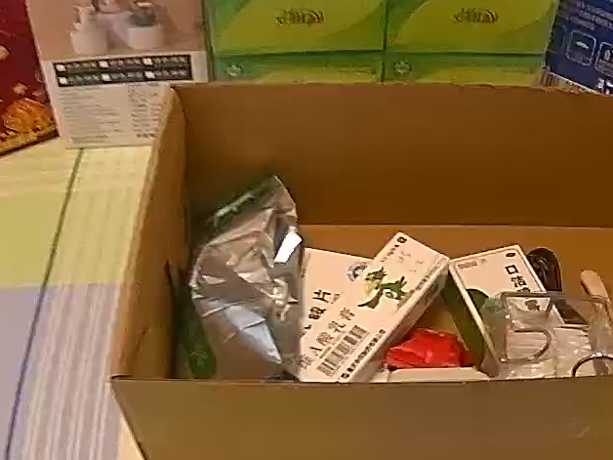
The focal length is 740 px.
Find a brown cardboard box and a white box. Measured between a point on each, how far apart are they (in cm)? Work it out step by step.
Brown cardboard box: at (368, 164), depth ≈ 47.0 cm
White box: at (379, 306), depth ≈ 41.5 cm
Offset across the image ≈ 9.1 cm
Depth offset = 47.0 - 41.5 = 5.5 cm
Distance = √(offset across the image² + depth offset²) = √(9.1² + 5.5²) = 10.6 cm
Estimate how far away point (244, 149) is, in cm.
45.5
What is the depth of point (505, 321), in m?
0.42
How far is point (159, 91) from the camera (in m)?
0.52
